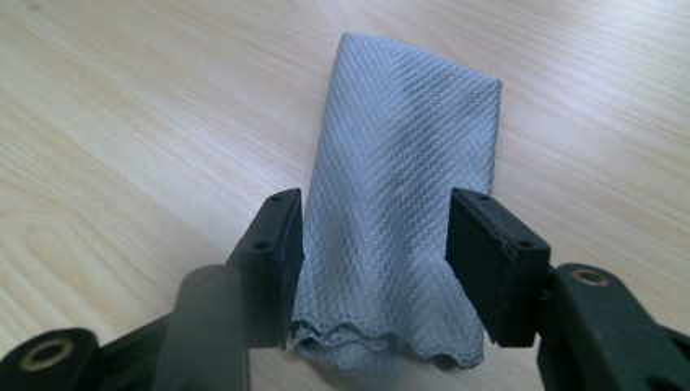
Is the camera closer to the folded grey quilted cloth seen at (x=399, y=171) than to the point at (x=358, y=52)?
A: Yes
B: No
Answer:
A: Yes
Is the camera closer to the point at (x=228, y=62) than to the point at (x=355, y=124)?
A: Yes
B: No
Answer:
B: No
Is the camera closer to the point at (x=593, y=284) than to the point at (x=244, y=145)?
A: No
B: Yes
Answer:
B: Yes
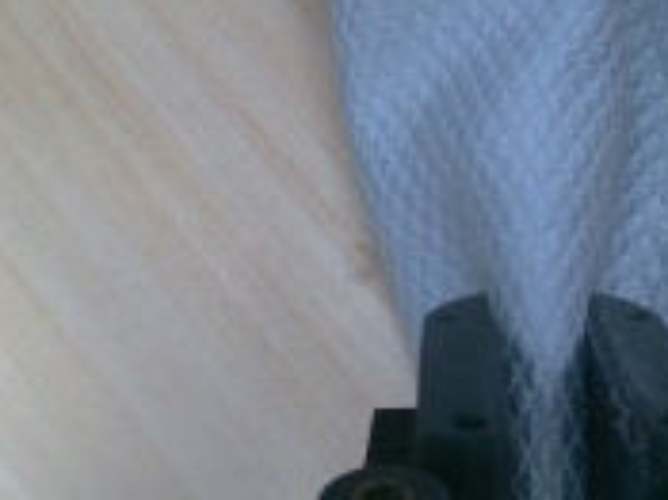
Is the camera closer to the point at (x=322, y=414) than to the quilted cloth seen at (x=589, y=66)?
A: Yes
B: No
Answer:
B: No
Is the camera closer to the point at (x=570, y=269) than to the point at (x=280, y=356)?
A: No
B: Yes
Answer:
B: Yes
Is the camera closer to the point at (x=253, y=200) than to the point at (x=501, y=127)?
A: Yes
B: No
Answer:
B: No
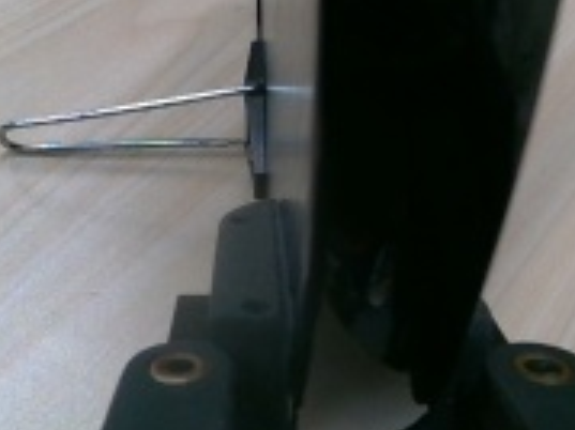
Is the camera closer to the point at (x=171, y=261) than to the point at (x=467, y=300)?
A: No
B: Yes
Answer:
A: No
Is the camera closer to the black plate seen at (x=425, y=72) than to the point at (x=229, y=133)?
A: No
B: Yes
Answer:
B: Yes
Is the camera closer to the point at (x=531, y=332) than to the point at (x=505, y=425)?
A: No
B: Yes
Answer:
A: No
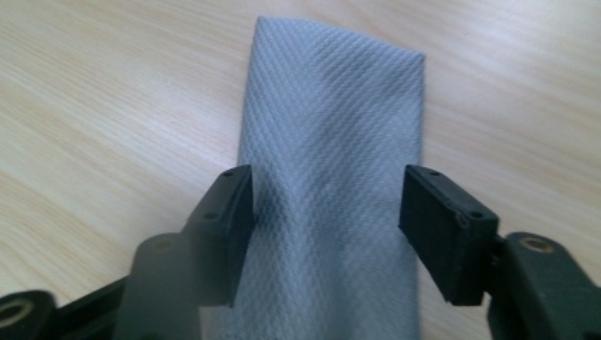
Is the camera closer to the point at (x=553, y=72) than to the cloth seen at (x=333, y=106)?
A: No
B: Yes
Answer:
A: No
